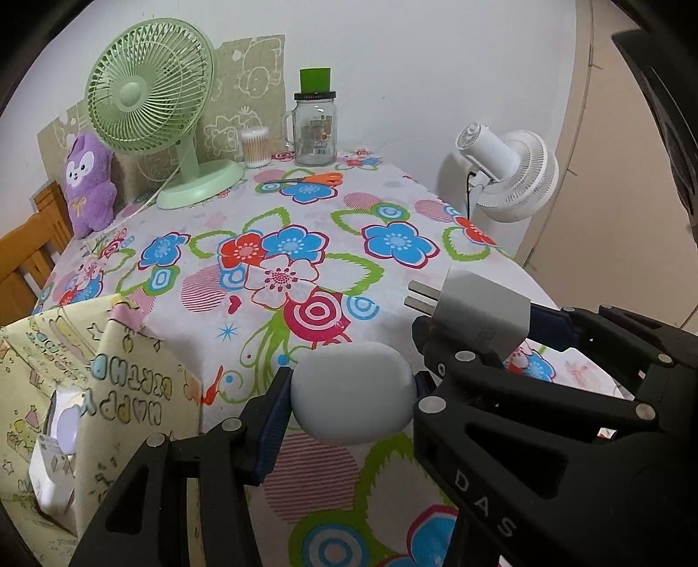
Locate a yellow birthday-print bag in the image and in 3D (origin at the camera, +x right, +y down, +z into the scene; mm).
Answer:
(138,392), at (-96, 39, 88)

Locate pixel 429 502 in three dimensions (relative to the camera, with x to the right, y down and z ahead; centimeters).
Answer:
(4.5, 11.5, 12.0)

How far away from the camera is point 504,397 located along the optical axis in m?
0.060

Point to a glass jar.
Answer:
[314, 129]

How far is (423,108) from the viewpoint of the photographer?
0.538 metres

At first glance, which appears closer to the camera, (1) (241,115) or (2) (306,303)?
(2) (306,303)

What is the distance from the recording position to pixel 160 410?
0.336ft

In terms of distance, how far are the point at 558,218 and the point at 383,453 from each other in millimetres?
1210

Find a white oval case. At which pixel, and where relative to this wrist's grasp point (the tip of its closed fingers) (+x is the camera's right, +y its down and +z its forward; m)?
(352, 392), offset (0.001, 0.000, -0.028)

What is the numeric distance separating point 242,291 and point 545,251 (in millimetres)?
1266

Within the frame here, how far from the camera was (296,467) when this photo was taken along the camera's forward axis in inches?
5.31

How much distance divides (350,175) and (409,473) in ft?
1.362

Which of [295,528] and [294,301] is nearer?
[295,528]

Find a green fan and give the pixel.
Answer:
(152, 100)

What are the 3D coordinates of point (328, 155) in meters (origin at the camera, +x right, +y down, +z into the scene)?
(-0.041, -0.264, 0.420)

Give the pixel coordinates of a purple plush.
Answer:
[89,187]

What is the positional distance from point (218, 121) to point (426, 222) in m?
0.461

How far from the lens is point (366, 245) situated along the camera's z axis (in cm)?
27.3

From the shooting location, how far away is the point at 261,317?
0.207 metres

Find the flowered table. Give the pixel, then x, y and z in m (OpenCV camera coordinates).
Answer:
(305, 244), at (-0.049, -0.064, 0.273)

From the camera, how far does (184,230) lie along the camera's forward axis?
298 millimetres

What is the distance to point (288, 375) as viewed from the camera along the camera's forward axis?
0.109 m
